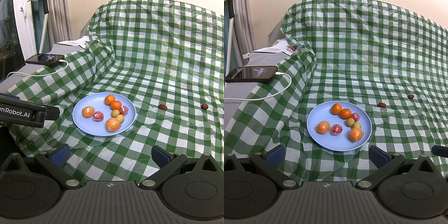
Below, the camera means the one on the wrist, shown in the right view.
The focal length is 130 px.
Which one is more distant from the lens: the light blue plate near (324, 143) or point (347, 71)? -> Farther: point (347, 71)
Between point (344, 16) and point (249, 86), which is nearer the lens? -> Point (249, 86) is in front.
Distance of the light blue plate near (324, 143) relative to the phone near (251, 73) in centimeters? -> 28.7 centimeters
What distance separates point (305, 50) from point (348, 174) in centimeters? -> Around 46.7 centimeters.
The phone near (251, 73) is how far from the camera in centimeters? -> Somewhere near 28.9 centimeters.
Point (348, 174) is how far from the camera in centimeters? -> The depth is 29.1 centimeters.
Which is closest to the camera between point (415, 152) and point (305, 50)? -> Point (415, 152) is in front.
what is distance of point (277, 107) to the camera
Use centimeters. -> Roughly 30.3 centimeters from the viewpoint.
